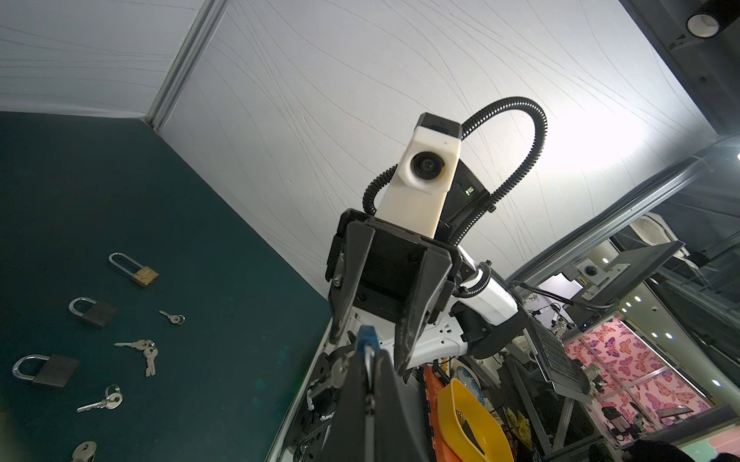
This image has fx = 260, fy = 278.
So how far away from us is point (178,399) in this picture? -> 38.0 centimetres
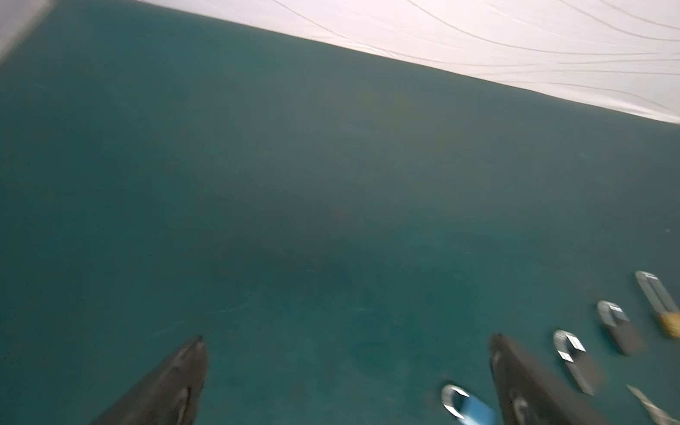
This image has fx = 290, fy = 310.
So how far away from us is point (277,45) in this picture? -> 44.2 centimetres
